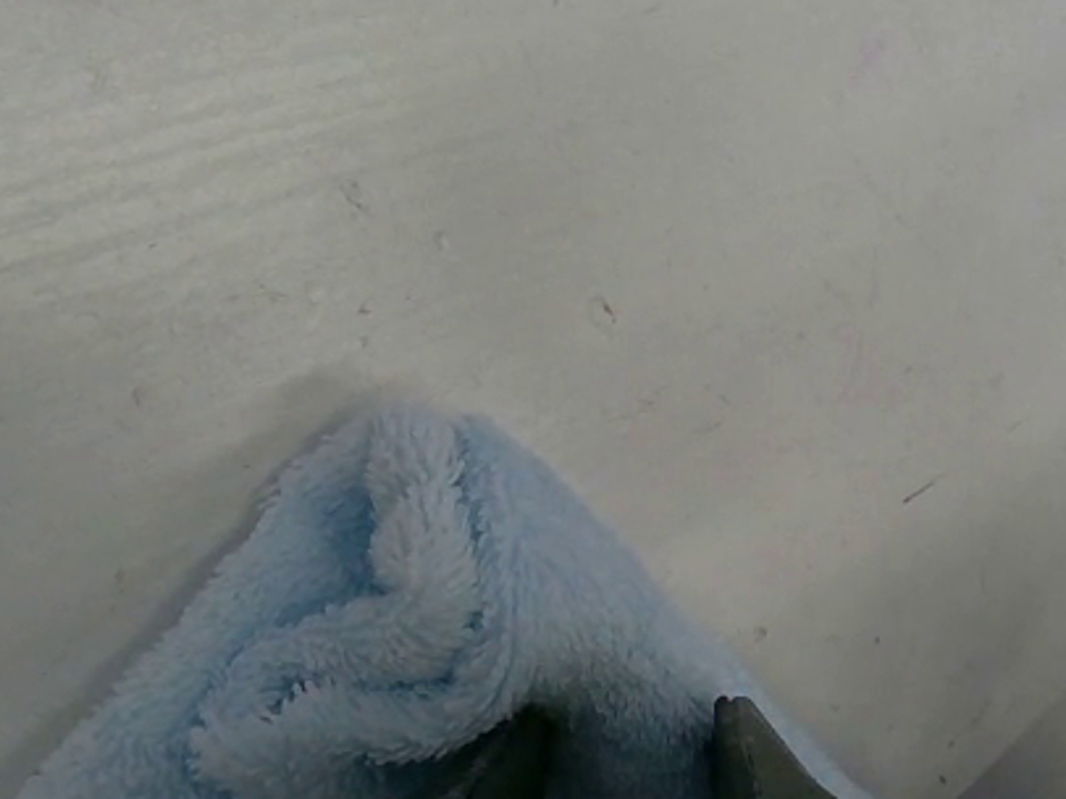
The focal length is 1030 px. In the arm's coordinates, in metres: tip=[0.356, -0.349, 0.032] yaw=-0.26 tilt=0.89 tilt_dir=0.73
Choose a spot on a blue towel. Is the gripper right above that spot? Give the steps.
Blue towel: pixel (421, 587)
Spot straight below the gripper: (624, 708)
Offset right in the image ≈ -0.028 m
Offset up in the image ≈ 0.019 m
Image right, in the arm's axes = (cos(yaw), sin(yaw)) = (cos(-0.26), sin(-0.26)) = (0.966, -0.257)
Image up, in the arm's axes = (-sin(yaw), cos(yaw)) = (0.257, 0.966)
Move = offset right × image right + offset up × image up = -0.028 × (0.966, -0.257) + 0.019 × (0.257, 0.966) = (-0.022, 0.026) m
New position = tip + move = (0.356, -0.349) + (-0.022, 0.026) = (0.334, -0.323) m
Distance to move = √((-0.022)² + 0.026²) = 0.034 m
Lined up (within 0.02 m)? 0.034 ≥ 0.02, so no
